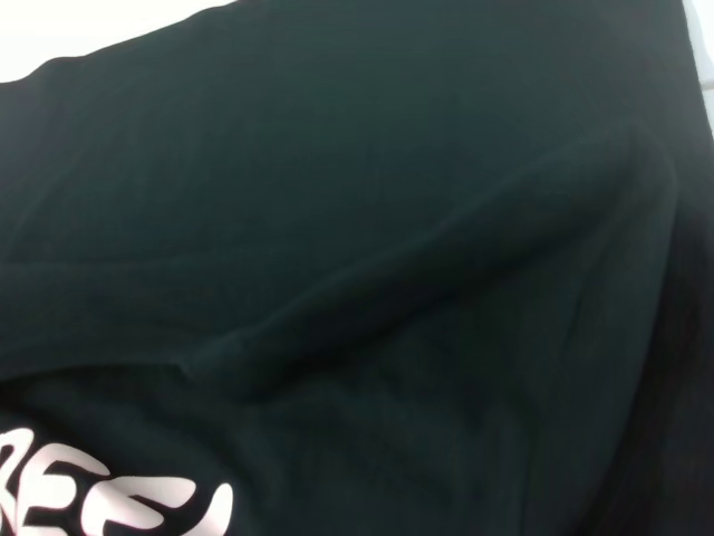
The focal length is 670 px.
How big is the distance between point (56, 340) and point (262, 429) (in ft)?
0.481

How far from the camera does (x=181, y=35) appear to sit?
507 millimetres

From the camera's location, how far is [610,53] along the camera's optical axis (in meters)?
0.319

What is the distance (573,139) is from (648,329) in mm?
99

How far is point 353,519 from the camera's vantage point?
9.46 inches

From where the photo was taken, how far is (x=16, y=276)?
404mm

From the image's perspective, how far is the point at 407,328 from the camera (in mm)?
274

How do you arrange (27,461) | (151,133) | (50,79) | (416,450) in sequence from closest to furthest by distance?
1. (416,450)
2. (27,461)
3. (151,133)
4. (50,79)

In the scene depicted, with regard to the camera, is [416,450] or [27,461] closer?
[416,450]

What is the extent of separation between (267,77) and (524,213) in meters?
0.219

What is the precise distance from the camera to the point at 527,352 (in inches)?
9.88

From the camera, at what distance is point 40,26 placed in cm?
62.9

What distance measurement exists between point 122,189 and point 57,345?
4.30 inches

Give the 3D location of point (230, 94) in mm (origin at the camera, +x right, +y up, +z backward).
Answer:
(-84, 111, -428)

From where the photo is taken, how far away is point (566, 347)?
0.246 metres

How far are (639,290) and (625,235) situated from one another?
0.080ft

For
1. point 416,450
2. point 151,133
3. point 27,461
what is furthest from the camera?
point 151,133

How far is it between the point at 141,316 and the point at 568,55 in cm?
24.6

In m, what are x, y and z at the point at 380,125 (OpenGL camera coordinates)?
(0.009, 0.076, -0.354)

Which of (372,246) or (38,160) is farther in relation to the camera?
(38,160)

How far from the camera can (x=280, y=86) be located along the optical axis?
1.349 feet

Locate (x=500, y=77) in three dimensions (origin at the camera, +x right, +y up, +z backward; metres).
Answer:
(0.068, 0.096, -0.338)

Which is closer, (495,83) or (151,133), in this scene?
(495,83)
